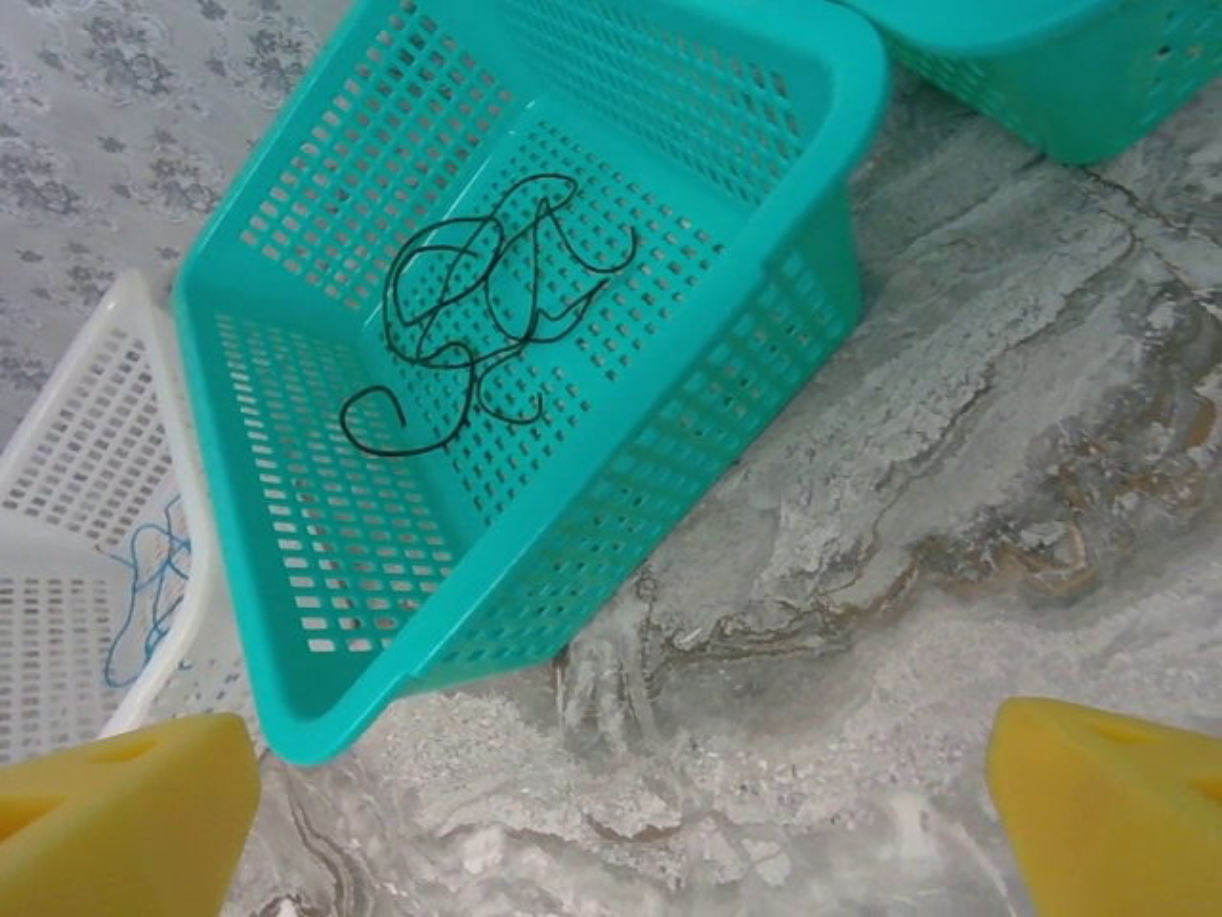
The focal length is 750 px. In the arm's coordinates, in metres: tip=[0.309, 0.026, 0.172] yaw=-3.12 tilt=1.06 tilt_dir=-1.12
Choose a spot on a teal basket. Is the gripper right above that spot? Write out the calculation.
Teal basket: at (711, 123)
Going straight down, the gripper lands at: (963, 789)
Error right in the image ≈ -0.021 m
Error up in the image ≈ 0.224 m
Image right, in the arm's axes = (cos(yaw), sin(yaw)) = (cos(-3.12), sin(-3.12)) = (-1.000, -0.022)
Image up, in the arm's axes = (-sin(yaw), cos(yaw)) = (0.022, -1.000)
Move = error right · image right + error up · image up = -0.021 · (-1.000, -0.022) + 0.224 · (0.022, -1.000) = (0.026, -0.224) m
Target = tip + move = (0.309, 0.026) + (0.026, -0.224) = (0.335, -0.198) m
Length of the move = √(0.026² + (-0.224)²) = 0.226 m
Lined up (within 0.02 m)? 0.226 ≥ 0.02, so no
